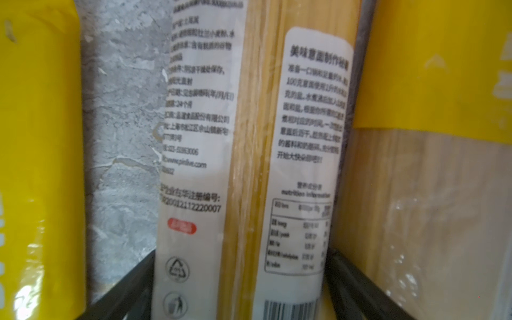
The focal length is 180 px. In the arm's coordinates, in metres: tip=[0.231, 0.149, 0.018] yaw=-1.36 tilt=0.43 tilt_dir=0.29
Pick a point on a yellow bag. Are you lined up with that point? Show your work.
Yellow bag: pixel (41, 155)
Spot straight below the gripper: (241, 258)
Error right in the picture ≈ -0.088 m
Error up in the picture ≈ 0.052 m
Picture right, in the arm's axes = (cos(yaw), sin(yaw)) = (cos(-1.36), sin(-1.36)) = (0.209, -0.978)
Picture up, in the arm's axes = (-sin(yaw), cos(yaw)) = (0.978, 0.209)
Move = error right * picture right + error up * picture up = -0.088 * (0.209, -0.978) + 0.052 * (0.978, 0.209) = (0.032, 0.097) m
New position = tip + move = (0.231, 0.149) + (0.032, 0.097) = (0.263, 0.246) m
Length of the move = sqrt(0.032^2 + 0.097^2) = 0.102 m
Lined up (within 0.02 m)? 0.102 >= 0.02, so no
